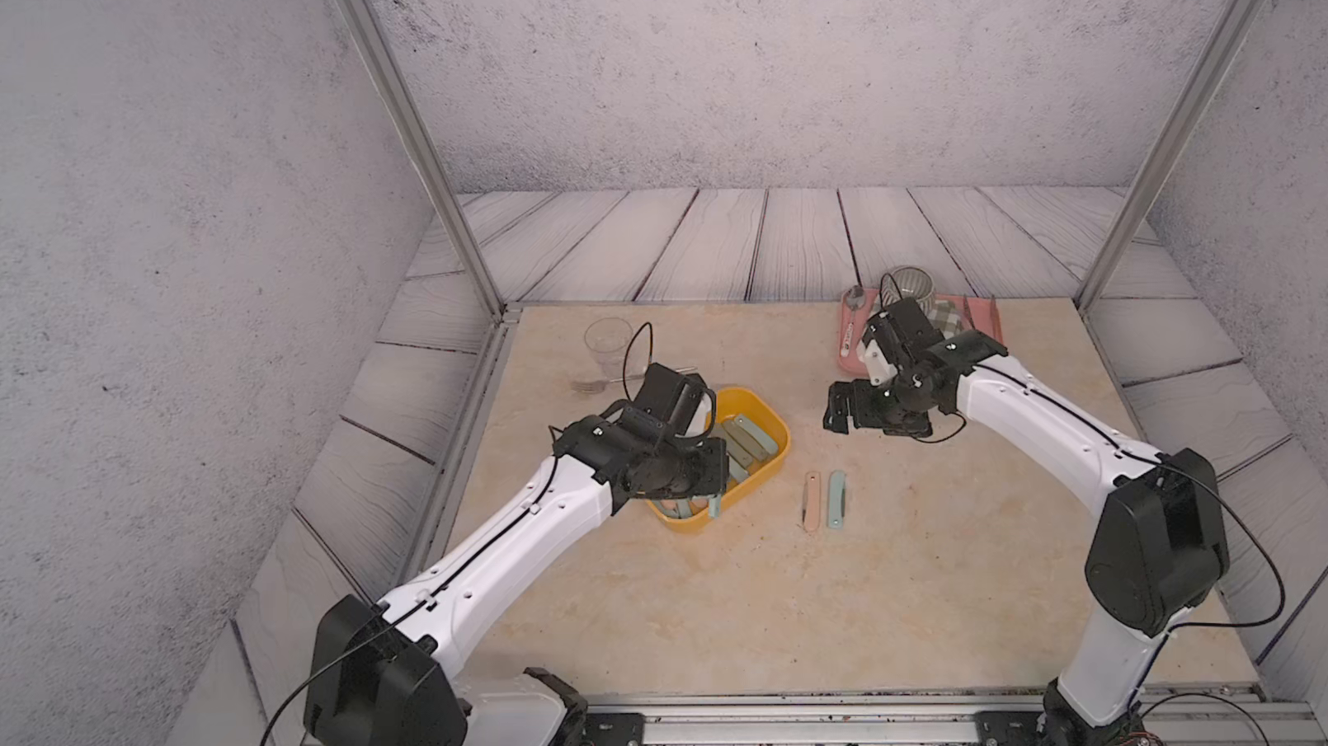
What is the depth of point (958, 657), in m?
0.818
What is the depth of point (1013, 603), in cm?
85.9
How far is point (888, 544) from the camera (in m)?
0.918
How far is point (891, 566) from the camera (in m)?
0.898
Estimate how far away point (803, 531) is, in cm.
92.9
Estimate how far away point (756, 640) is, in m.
0.834
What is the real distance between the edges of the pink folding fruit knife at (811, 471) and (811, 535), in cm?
9.7
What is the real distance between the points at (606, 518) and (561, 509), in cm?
5.6
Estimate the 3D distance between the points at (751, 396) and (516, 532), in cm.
56.1
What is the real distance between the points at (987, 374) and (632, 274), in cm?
80.0
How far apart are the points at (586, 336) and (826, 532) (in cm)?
51.5
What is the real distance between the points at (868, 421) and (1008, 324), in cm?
55.8
